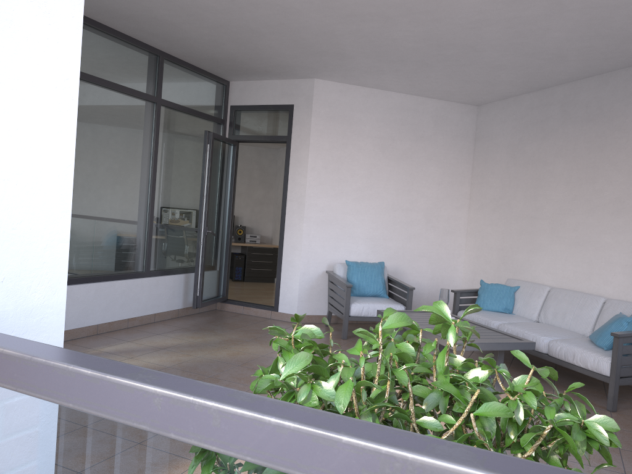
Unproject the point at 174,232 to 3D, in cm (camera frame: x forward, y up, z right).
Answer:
(623, 5, -161)

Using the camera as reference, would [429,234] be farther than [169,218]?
Yes

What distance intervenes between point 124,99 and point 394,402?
199 inches

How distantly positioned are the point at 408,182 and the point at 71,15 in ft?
19.9

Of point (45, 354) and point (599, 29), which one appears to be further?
point (599, 29)

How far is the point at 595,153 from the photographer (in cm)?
539

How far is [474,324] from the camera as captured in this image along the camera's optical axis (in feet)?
15.5

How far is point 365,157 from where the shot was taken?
670cm

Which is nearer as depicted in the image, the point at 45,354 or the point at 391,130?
the point at 45,354

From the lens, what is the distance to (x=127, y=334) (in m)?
5.33

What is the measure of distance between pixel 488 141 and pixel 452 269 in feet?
5.63

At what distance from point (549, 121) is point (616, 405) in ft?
10.4

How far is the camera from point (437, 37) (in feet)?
15.4

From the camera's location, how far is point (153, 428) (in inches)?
22.9

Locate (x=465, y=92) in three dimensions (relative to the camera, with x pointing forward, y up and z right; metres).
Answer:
(6.52, 1.72, 1.78)

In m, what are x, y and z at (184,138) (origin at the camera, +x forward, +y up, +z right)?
(6.25, 1.12, -1.50)

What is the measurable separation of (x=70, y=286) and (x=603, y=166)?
5121 mm

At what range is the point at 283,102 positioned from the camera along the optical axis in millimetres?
6593

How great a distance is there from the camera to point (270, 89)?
6.67m

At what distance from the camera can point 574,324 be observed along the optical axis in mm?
5108

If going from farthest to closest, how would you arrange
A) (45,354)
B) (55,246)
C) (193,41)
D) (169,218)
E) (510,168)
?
(510,168) → (169,218) → (193,41) → (55,246) → (45,354)

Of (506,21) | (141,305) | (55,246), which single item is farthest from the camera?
(141,305)

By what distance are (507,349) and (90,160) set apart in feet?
13.0
